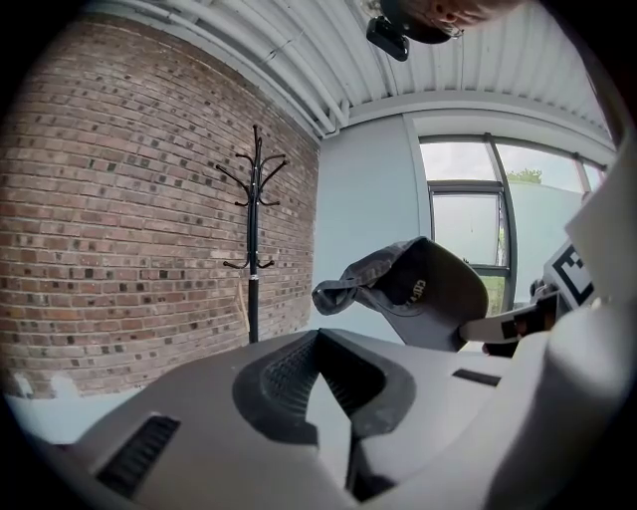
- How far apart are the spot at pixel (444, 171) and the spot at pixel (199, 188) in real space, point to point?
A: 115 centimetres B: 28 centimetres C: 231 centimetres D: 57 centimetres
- C
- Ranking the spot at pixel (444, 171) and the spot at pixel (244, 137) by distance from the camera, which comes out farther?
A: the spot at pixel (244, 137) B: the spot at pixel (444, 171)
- B
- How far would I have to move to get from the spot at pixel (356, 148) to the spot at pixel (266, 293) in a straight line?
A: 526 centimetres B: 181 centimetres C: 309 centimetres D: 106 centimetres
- B
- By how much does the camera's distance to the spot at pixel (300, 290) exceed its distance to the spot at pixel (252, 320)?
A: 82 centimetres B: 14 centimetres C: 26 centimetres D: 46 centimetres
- A
